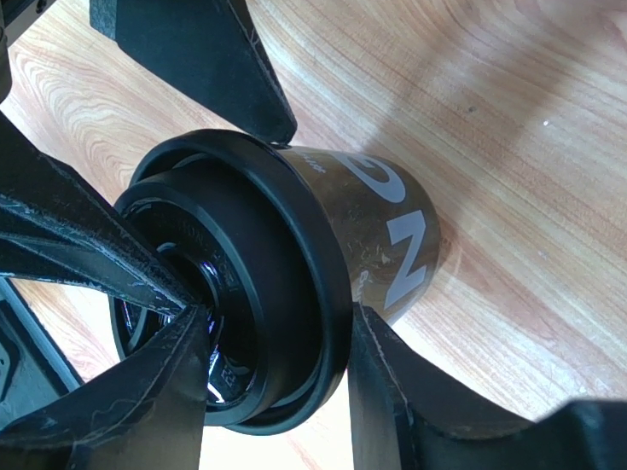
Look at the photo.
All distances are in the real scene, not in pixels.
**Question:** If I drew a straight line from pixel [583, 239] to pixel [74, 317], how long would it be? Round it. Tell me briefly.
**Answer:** Straight-line distance, pixel [583, 239] to pixel [74, 317]: 13 inches.

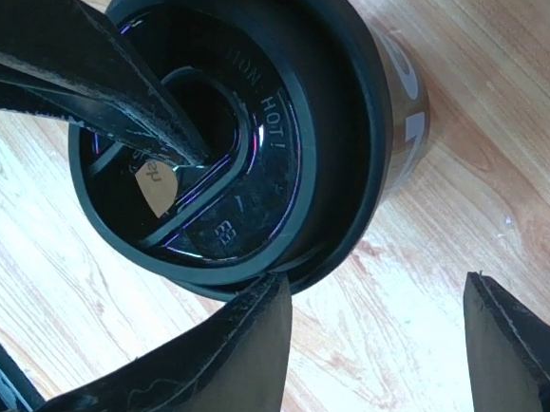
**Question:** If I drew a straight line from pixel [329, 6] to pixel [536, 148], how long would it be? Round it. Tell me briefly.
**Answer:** Straight-line distance, pixel [329, 6] to pixel [536, 148]: 4 inches.

